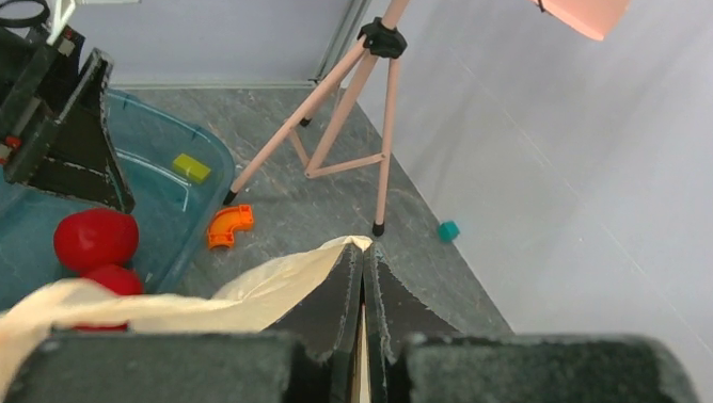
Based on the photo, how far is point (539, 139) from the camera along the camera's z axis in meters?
0.670

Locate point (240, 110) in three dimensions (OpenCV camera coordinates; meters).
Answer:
(-0.203, -0.161, 0.815)

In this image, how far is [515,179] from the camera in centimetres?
71.3

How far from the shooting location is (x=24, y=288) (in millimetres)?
499

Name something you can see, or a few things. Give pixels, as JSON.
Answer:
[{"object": "bag", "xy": [185, 300]}]

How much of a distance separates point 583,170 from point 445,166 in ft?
0.810

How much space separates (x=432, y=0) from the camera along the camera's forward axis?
790mm

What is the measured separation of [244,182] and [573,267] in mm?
487

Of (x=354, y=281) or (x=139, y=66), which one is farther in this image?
(x=139, y=66)

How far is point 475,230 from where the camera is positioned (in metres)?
0.785

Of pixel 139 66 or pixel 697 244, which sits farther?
pixel 139 66

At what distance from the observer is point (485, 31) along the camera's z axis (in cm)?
71.8

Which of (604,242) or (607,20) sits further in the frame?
(604,242)

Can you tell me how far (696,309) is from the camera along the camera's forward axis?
54.2cm

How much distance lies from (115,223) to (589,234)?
0.600 m

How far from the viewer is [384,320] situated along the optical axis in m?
0.084

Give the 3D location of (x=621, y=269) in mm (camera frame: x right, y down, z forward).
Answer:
(354, 90, 603)

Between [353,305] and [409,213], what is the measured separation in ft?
2.419
